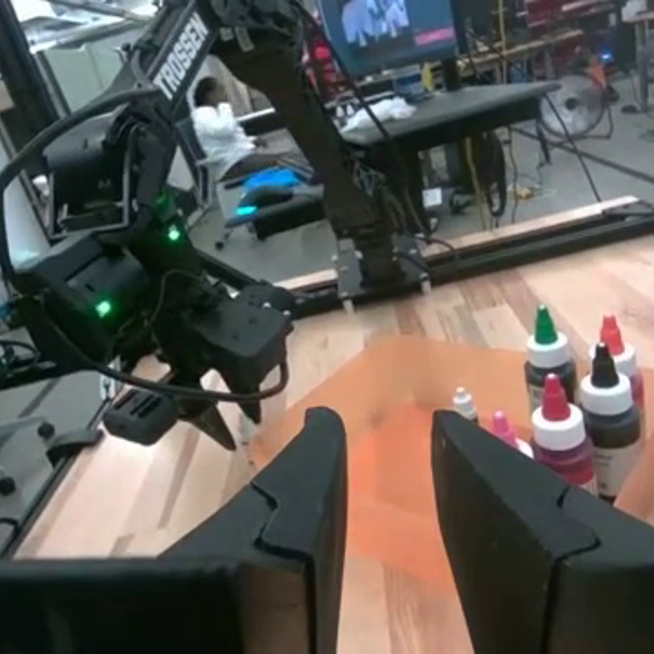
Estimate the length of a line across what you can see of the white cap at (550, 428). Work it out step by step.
True size: about 2.6 cm
Edge pixels: (532, 429), (583, 427)
Size in the image = sqrt((583 - 532)^2 + (429 - 427)^2) = 51 px
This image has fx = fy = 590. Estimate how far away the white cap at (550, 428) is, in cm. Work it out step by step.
Distance from the camera = focal length * true size / size in the image = 590 * 2.6 / 51 = 30.1 cm
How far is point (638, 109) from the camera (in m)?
4.514
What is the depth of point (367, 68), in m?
1.304
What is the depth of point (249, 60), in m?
0.564
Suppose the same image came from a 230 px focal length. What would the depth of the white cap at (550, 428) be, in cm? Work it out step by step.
Distance from the camera = focal length * true size / size in the image = 230 * 2.6 / 51 = 11.7 cm
